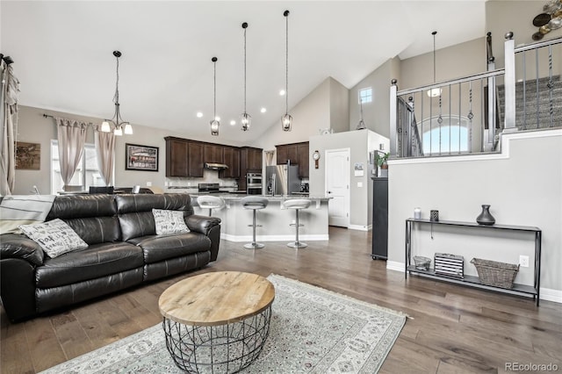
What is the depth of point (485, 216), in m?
2.701
